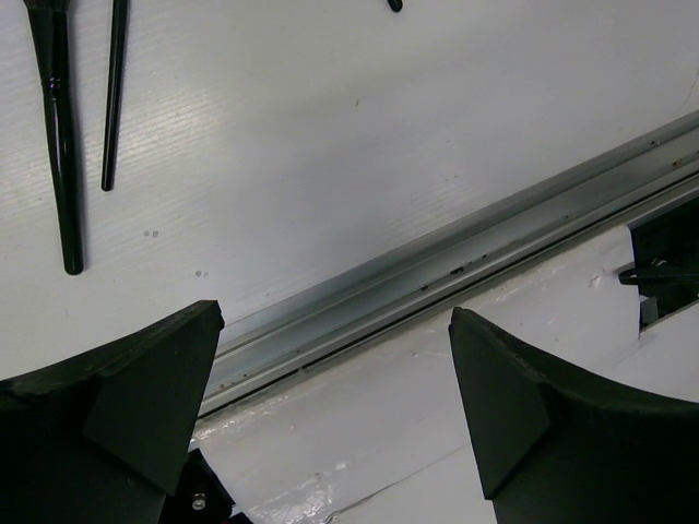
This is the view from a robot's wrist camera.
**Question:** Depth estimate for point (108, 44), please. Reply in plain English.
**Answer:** From the lens, point (108, 44) is about 9.8 inches away.

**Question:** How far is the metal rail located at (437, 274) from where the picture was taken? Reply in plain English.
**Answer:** The image puts the metal rail located at (437, 274) at a depth of 14.2 inches.

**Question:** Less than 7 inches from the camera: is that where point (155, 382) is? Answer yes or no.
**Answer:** yes

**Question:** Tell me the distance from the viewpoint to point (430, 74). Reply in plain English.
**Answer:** The z-distance from the camera to point (430, 74) is 11.7 inches.

